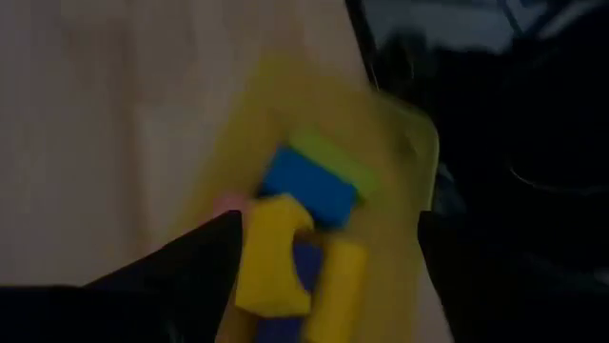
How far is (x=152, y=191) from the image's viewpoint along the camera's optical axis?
202mm

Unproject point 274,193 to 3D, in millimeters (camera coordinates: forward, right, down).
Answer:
(205, -21, 13)

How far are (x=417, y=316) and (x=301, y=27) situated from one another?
26.8cm

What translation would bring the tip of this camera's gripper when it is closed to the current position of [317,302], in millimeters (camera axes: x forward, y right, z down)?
(74, -4, 58)

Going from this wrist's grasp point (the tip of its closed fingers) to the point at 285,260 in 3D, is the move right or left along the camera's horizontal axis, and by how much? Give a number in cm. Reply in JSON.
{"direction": "left", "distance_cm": 2.2}

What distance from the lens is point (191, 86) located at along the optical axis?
236 mm

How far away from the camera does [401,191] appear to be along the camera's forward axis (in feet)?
0.798

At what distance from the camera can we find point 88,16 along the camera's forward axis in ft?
0.755

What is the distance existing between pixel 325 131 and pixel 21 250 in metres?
0.201

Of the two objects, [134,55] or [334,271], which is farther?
[134,55]

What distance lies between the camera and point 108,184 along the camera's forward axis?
0.641 ft

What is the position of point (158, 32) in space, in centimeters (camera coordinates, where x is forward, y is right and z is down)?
(24.3, -11.8, -11.2)

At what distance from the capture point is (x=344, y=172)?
0.738 ft

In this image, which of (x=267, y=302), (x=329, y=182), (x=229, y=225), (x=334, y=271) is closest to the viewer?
(x=229, y=225)

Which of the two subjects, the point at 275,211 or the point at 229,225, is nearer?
the point at 229,225

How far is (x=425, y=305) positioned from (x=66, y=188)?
0.260 meters

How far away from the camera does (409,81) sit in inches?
9.57

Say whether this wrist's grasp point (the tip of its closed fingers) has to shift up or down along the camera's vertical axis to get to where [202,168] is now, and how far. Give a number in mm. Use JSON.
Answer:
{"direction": "up", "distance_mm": 23}

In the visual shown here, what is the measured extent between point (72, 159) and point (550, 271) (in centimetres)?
24.1

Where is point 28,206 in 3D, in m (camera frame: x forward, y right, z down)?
(0.179, -0.163, 0.019)

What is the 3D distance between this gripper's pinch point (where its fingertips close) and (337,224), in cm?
10.1

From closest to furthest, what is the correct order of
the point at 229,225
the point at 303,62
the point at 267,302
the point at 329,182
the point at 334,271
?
the point at 229,225, the point at 267,302, the point at 334,271, the point at 329,182, the point at 303,62

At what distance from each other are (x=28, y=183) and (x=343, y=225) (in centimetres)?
19.6

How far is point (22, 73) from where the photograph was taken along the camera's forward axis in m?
0.202

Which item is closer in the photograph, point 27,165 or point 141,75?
point 27,165

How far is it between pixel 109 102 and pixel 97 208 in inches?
2.97

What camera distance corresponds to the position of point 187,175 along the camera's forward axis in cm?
21.2
